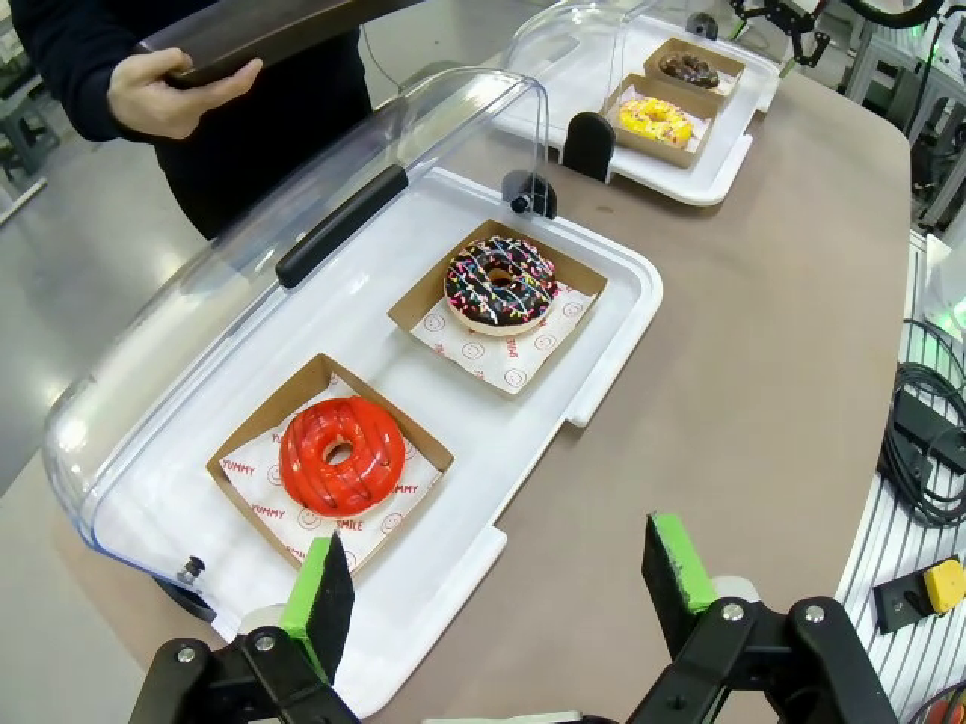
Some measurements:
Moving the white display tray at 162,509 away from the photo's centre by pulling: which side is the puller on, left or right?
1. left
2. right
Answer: 1
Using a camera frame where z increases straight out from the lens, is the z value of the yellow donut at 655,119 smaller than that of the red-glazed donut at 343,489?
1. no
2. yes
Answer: 1
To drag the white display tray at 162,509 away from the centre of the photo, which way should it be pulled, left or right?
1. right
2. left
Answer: 2
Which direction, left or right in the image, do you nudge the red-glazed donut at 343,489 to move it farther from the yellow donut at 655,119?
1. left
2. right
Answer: 1
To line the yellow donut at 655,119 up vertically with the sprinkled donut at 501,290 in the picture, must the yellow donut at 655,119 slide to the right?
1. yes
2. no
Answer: 2
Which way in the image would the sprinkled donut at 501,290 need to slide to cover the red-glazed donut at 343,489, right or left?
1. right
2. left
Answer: 2
